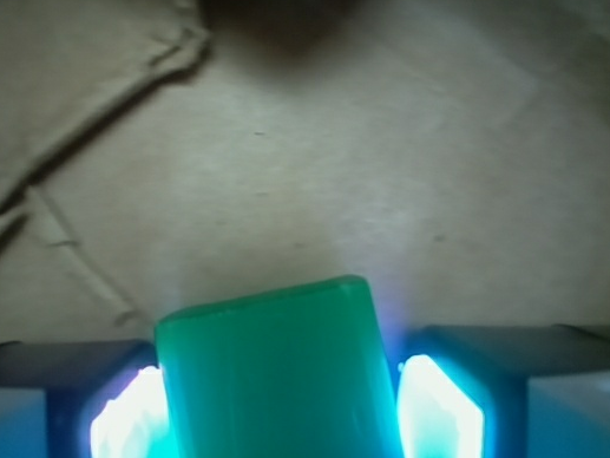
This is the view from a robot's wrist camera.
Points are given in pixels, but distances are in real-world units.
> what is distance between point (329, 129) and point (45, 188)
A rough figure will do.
Close to 49mm.
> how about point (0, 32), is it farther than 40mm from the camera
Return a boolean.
True
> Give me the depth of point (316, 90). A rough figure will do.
65mm from the camera.
